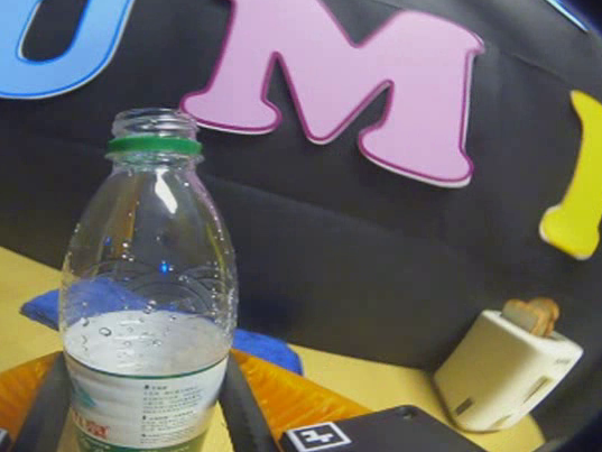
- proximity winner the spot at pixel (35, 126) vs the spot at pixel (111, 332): spot at pixel (111, 332)
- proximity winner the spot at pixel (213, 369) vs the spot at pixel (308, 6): spot at pixel (213, 369)
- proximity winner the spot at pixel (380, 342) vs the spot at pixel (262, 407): spot at pixel (262, 407)
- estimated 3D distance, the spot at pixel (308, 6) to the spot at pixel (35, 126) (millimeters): 520
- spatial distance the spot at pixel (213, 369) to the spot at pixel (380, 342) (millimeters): 517
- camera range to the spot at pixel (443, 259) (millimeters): 555
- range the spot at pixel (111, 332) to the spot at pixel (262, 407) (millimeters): 56
